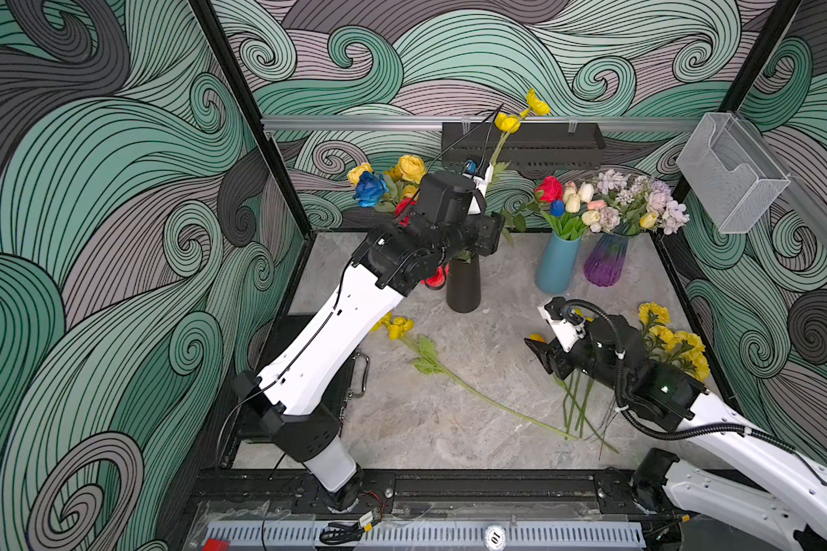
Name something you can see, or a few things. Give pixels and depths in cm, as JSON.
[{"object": "black vase", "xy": [463, 289], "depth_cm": 101.2}, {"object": "teal ceramic vase", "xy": [557, 260], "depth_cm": 96.6}, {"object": "black corner frame post", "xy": [673, 203], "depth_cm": 88.0}, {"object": "pink lilac flower bunch", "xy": [634, 202], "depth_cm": 90.6}, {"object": "black base rail", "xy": [623, 488], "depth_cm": 75.0}, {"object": "black left corner post", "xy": [281, 178], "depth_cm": 108.7}]
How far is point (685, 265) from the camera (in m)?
1.143
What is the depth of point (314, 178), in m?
1.126
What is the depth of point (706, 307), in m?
1.047
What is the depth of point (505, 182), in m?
1.138
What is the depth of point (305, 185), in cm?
113.9
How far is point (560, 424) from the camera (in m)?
0.840
